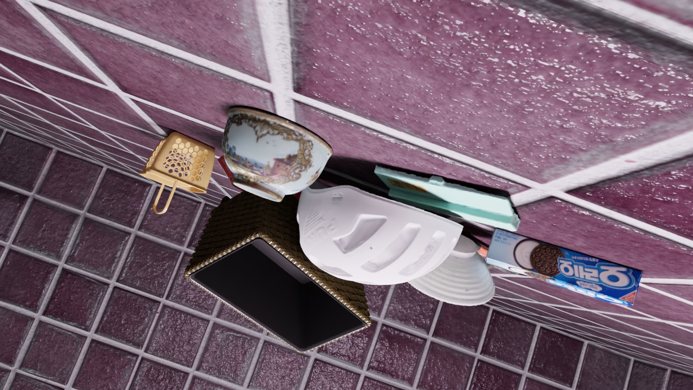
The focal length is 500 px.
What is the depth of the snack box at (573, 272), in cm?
80.6
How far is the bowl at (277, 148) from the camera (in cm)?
70.2
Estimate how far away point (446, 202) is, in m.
0.681
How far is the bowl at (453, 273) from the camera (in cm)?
86.9
